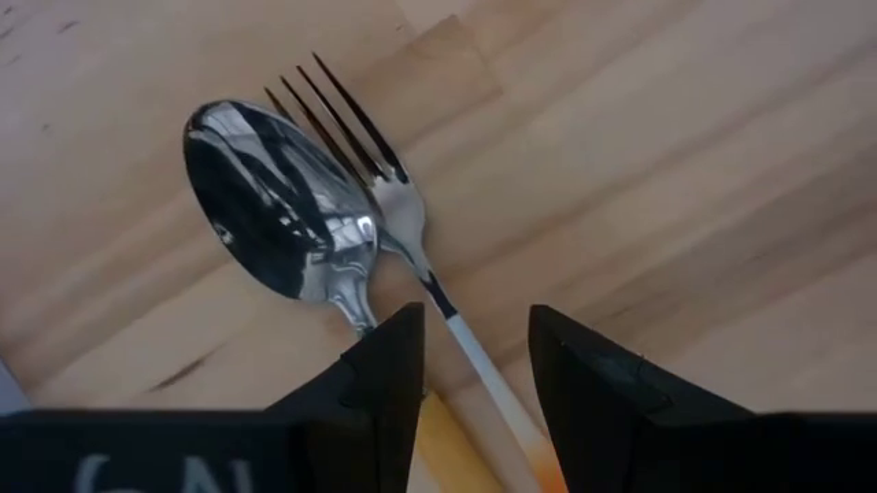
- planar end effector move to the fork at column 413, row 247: Left by 1.8 centimetres and up by 1.6 centimetres
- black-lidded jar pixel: Not visible
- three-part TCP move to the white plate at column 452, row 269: Not in the image
